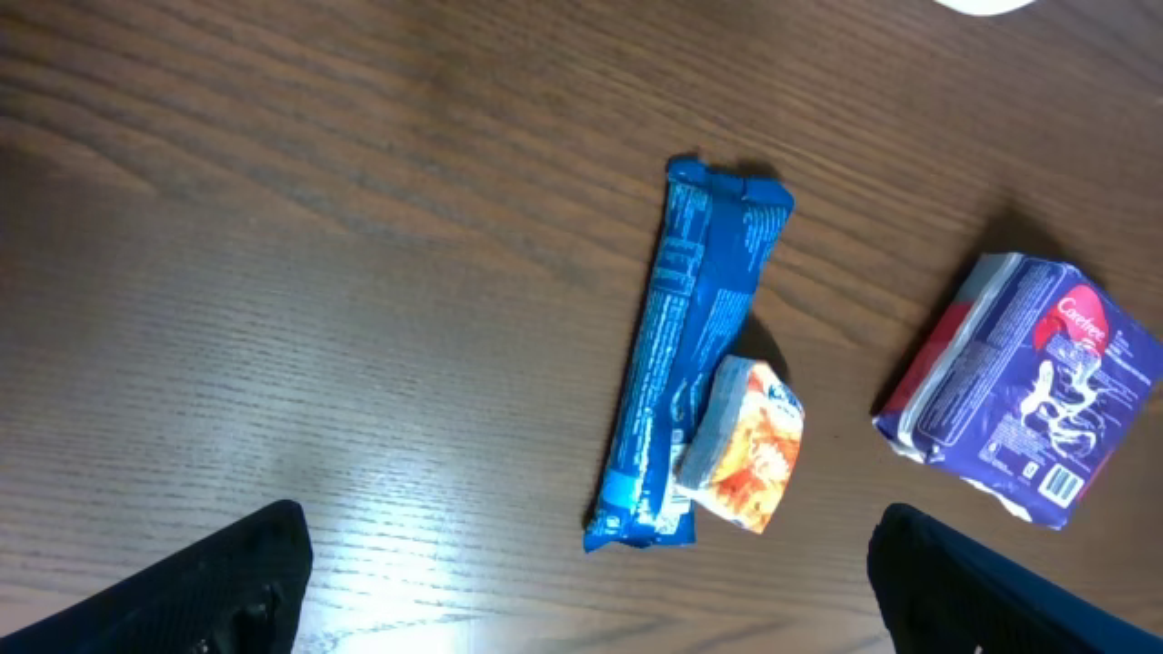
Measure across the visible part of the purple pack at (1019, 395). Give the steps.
True size ≈ 12.5 cm
Edges: (965, 478), (1093, 284)
Size in pixels = √((1093 − 965)² + (478 − 284)²) = 232 px
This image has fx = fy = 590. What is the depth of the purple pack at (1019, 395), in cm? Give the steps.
Distance from the camera = focal length × true size ÷ size in pixels = 590 × 12.5 ÷ 232 = 31.8 cm
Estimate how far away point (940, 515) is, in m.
0.39
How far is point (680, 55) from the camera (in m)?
0.27
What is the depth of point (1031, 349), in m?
0.31
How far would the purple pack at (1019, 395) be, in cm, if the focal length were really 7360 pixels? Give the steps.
Distance from the camera = focal length × true size ÷ size in pixels = 7360 × 12.5 ÷ 232 = 396.6 cm
